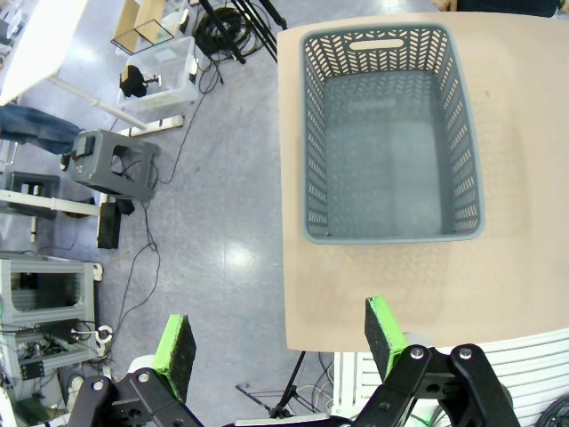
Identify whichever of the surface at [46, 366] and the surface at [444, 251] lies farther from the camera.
the surface at [46, 366]
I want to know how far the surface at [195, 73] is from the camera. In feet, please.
5.4 ft
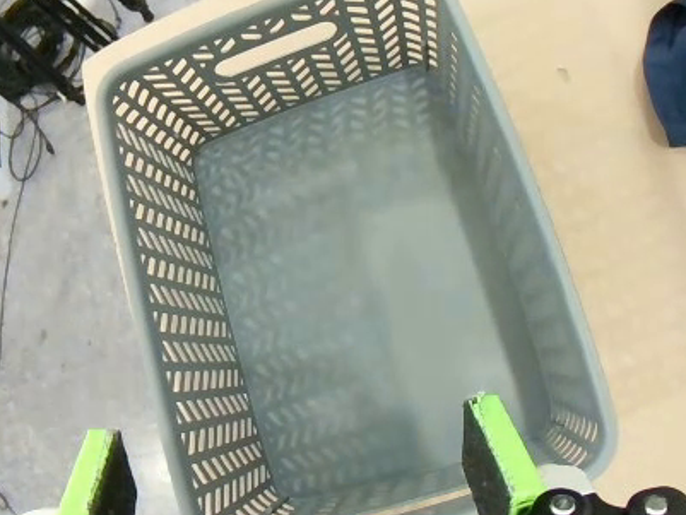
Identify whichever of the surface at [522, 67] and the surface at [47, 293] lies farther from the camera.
the surface at [47, 293]
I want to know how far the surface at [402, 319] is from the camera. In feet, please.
1.4 ft
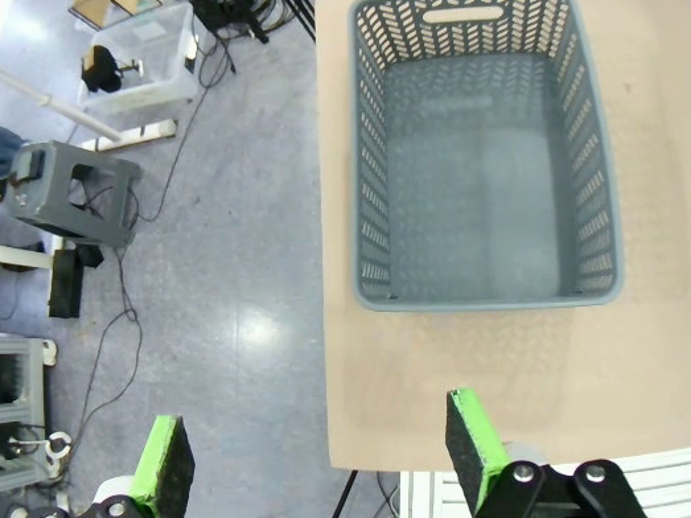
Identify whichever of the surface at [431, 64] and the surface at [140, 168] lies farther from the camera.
the surface at [140, 168]
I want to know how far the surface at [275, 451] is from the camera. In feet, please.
4.7 ft
